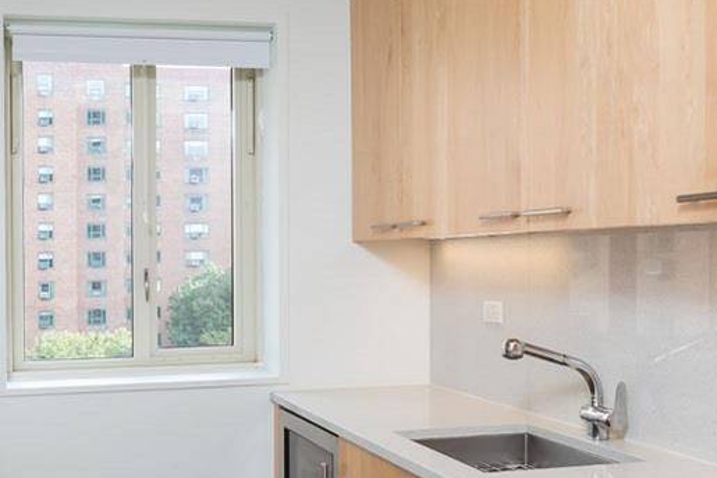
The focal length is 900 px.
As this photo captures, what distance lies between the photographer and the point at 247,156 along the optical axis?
11.4 feet

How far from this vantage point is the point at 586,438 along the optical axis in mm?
2433

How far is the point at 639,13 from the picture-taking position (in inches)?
73.9

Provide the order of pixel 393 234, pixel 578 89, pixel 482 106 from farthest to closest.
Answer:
1. pixel 393 234
2. pixel 482 106
3. pixel 578 89

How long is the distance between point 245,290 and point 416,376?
725 millimetres

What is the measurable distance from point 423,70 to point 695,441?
1.29m

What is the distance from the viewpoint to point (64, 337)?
10.6ft

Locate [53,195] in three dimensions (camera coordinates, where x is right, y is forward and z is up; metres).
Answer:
(-1.12, 3.22, 0.16)

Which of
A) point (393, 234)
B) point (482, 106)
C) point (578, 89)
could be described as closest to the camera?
point (578, 89)

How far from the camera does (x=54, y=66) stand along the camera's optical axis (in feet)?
10.6

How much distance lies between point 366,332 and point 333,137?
28.9 inches

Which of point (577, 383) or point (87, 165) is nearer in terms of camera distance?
point (577, 383)

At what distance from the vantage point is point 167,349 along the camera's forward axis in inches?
132

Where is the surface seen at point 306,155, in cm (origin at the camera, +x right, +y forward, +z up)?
(-19, 334, 31)

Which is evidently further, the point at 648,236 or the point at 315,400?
the point at 315,400

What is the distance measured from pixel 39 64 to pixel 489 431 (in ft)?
6.65

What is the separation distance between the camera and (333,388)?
335 cm

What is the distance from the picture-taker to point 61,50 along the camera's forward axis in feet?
10.1

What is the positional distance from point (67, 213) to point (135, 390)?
2.33 feet

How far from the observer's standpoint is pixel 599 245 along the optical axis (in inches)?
101

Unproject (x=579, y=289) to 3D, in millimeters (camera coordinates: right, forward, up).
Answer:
(604, 2617, -142)

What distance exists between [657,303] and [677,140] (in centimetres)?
65

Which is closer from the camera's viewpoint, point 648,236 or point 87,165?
point 648,236
